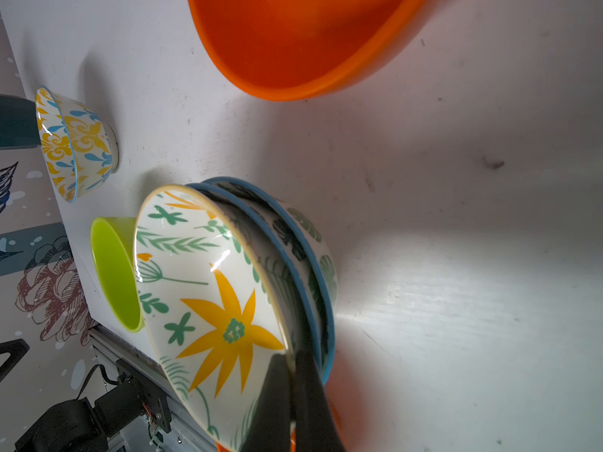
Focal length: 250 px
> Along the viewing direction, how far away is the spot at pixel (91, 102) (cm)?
32.2 cm
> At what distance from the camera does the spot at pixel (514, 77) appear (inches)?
3.9 in
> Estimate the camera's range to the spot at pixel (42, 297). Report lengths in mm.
571 mm
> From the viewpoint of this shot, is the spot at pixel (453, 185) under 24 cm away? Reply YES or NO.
YES
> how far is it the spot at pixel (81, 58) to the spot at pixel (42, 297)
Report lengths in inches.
21.7 in
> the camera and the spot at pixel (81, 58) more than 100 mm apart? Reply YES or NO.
YES
